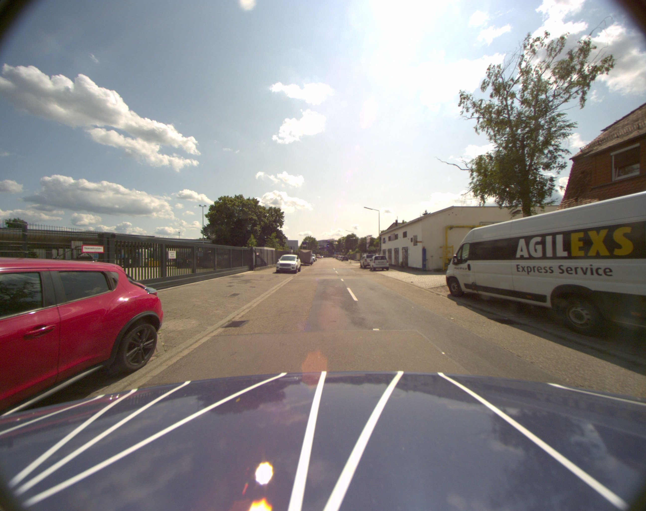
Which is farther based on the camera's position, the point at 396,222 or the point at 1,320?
the point at 396,222

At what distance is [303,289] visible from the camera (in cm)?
1123

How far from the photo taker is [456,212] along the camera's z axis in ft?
65.9

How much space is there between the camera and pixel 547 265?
482 cm

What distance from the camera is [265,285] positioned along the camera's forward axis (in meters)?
12.4

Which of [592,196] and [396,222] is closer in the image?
[592,196]

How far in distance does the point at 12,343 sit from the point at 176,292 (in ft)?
28.5

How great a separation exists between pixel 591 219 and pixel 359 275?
50.2ft

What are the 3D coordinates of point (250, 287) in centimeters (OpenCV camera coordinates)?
(-375, 150, 1153)

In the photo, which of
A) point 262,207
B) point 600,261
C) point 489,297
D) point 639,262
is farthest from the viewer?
point 262,207

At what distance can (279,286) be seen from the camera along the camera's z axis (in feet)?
42.0

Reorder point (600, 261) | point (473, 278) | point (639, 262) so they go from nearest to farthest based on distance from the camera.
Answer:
point (639, 262), point (600, 261), point (473, 278)

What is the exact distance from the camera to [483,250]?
6778mm

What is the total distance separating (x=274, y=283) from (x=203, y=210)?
28.7m

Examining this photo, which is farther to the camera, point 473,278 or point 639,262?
point 473,278

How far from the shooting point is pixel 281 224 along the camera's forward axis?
47770 millimetres

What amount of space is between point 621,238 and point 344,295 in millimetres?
7439

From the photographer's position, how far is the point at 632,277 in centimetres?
354

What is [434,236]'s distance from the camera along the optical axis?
20.2m

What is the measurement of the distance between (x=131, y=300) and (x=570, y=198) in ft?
60.8

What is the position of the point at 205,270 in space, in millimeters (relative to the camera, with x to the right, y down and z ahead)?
(-6825, 727, 13067)

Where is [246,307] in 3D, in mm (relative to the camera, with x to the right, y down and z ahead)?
(-2662, 1680, 7726)

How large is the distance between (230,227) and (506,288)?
130ft
